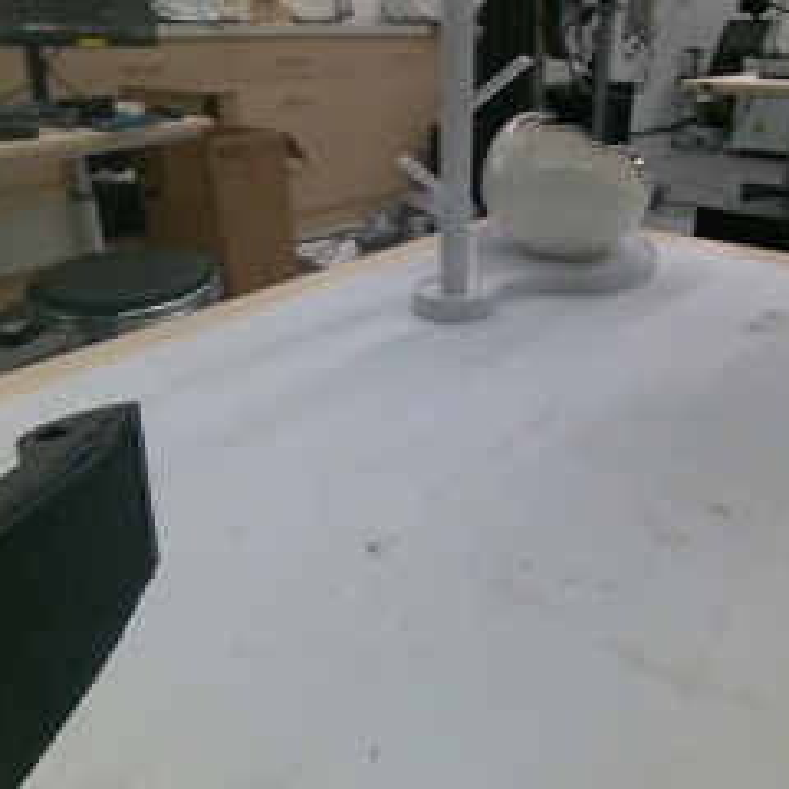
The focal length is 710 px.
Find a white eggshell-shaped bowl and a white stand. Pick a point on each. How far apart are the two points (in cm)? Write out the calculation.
White eggshell-shaped bowl: at (567, 189), depth ~ 52.3 cm
White stand: at (521, 274), depth ~ 53.7 cm
Offset in the image plane ~ 6.9 cm
Depth offset = 53.7 - 52.3 = 1.4 cm
Distance = sqrt(offset in the image plane**2 + depth offset**2) = sqrt(6.9**2 + 1.4**2) = 7.0 cm
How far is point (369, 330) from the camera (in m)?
0.47
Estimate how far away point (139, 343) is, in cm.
45.6
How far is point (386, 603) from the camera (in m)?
0.25
